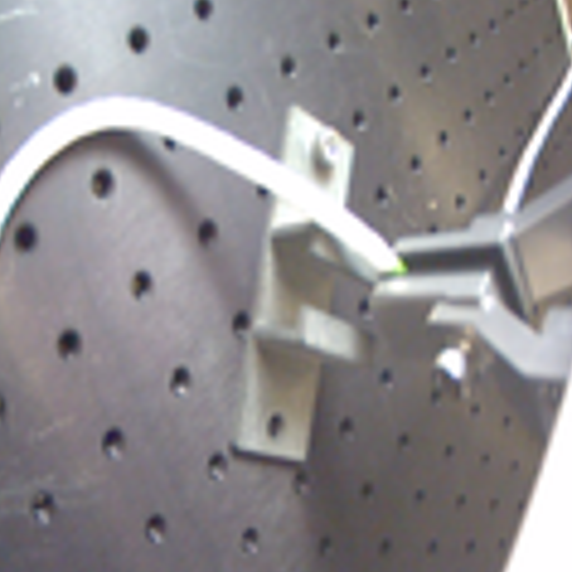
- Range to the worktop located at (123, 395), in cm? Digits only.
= 13.8
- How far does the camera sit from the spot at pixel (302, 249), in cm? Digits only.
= 16.0
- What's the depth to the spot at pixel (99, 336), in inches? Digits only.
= 5.3
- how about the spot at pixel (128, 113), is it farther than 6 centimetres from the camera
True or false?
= True.
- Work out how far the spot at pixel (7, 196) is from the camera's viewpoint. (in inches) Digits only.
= 4.5
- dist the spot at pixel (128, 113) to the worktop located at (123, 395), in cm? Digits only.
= 5.9
